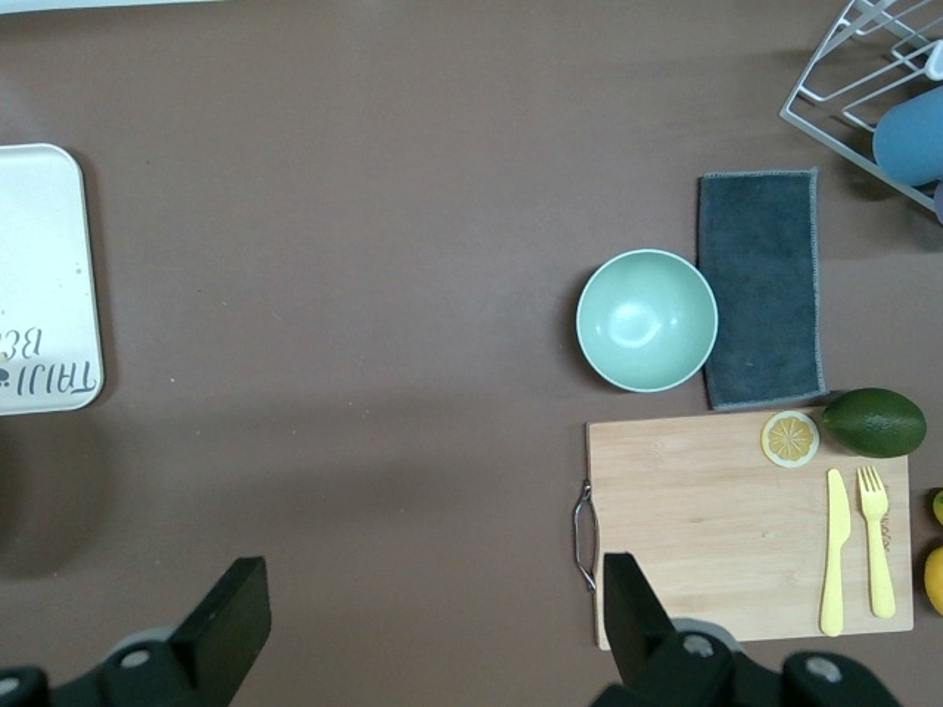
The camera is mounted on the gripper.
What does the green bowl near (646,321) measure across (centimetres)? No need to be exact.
13 centimetres

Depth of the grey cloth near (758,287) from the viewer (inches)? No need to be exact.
23 inches

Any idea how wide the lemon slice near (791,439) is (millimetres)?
59 millimetres

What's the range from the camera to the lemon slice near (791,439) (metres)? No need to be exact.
0.57 metres

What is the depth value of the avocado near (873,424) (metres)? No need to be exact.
0.52 metres

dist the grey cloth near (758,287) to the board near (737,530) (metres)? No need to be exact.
0.25 metres

